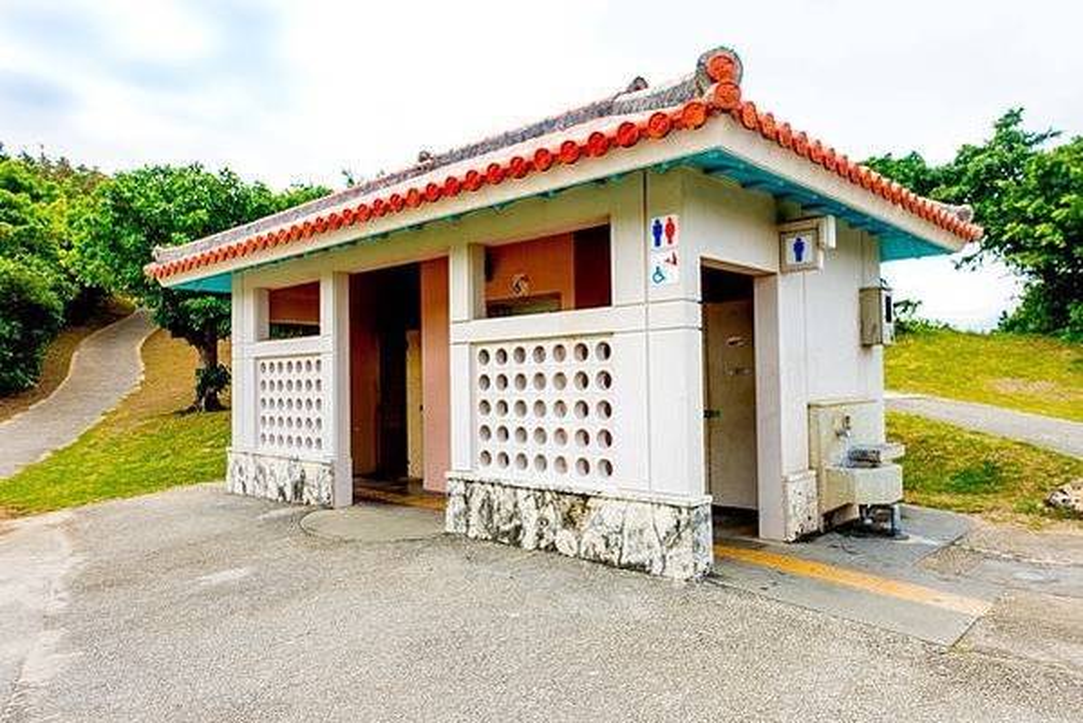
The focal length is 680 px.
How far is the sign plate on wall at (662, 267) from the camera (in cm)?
471.5
